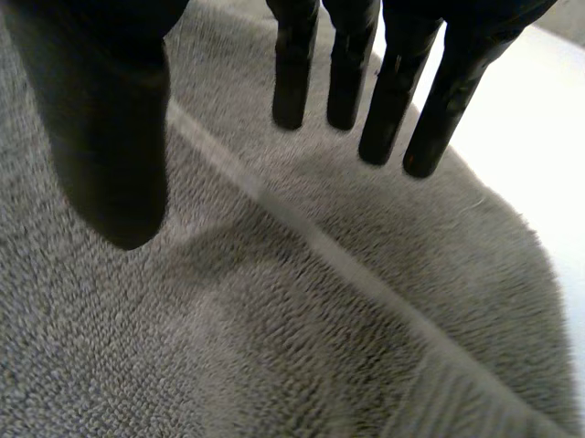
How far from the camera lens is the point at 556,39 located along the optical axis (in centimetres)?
49.1

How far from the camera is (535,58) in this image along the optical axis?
17.38 inches

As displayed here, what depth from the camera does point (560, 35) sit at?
504mm
